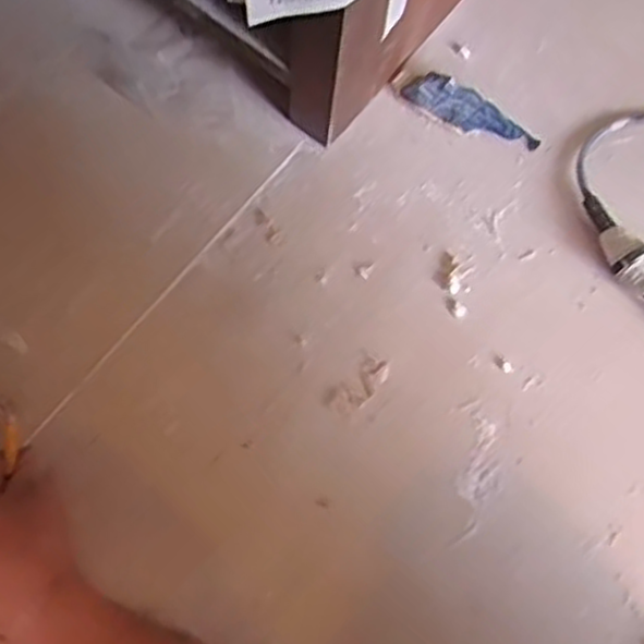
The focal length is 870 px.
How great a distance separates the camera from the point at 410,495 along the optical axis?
61.3 cm

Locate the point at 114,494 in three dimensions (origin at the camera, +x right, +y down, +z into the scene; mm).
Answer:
(-143, 119, 601)

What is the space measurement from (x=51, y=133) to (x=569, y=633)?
20.70 inches

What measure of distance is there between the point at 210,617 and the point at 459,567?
0.172 m

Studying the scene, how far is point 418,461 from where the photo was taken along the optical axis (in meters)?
0.619

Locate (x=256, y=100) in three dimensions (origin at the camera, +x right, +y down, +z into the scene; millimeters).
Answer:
(-53, -179, 700)

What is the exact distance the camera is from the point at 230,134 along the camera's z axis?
0.696 metres

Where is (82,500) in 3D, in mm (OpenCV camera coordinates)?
(-164, 122, 597)

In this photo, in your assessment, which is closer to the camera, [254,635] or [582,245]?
[254,635]

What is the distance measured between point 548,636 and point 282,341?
0.271m

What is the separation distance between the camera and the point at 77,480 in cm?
59.9

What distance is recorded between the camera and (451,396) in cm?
63.5

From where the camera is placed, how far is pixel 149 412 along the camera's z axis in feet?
2.016

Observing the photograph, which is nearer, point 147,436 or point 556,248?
point 147,436

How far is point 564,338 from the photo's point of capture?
25.33 inches

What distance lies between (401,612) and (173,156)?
375mm

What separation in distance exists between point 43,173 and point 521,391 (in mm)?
397

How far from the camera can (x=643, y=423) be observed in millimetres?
628

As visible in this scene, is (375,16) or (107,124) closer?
(375,16)

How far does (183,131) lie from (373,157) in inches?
5.98

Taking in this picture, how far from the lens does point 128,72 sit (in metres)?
0.693
